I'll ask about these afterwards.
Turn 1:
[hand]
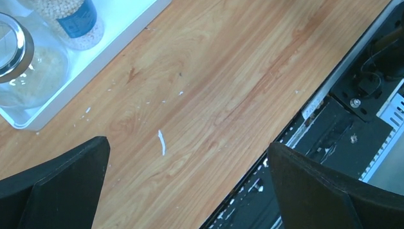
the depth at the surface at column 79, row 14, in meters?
0.292 m
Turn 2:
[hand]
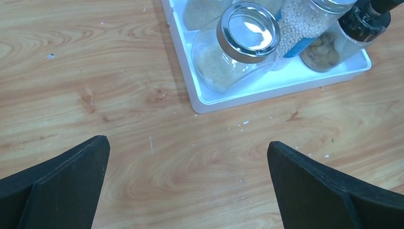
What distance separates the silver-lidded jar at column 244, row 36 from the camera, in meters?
0.297 m
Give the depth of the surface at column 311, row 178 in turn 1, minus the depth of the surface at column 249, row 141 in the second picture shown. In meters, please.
-0.282 m
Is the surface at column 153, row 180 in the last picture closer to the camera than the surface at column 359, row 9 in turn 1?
yep
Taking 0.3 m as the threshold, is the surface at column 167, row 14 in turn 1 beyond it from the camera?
yep
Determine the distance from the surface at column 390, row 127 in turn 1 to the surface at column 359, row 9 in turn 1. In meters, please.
0.183 m
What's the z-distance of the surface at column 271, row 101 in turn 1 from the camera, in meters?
0.394 m
